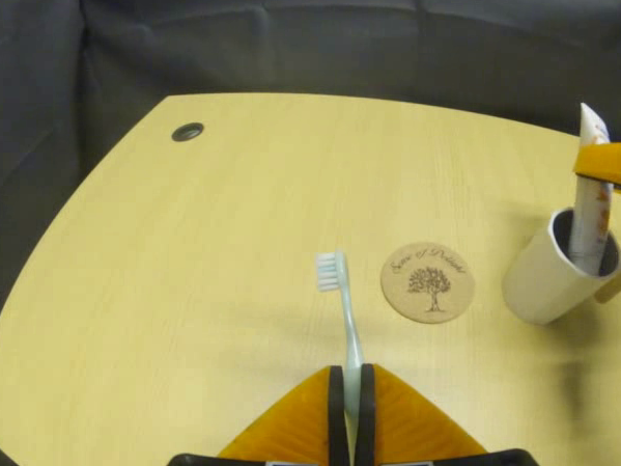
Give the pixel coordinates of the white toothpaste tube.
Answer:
(588,196)

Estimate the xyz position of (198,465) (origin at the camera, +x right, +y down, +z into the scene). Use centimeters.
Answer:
(-3.0, 6.5, 6.0)

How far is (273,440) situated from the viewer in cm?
8.0

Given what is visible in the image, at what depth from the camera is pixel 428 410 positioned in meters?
0.093

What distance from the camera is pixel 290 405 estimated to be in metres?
0.103

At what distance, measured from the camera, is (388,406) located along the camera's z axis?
0.327ft

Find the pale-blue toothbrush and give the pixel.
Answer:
(355, 350)

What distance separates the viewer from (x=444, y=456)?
0.214 feet

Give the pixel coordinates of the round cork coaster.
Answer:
[427,281]

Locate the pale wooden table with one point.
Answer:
(186, 269)

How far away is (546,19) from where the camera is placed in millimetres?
393

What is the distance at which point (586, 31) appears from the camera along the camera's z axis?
1.217 ft

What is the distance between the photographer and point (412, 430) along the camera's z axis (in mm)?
83
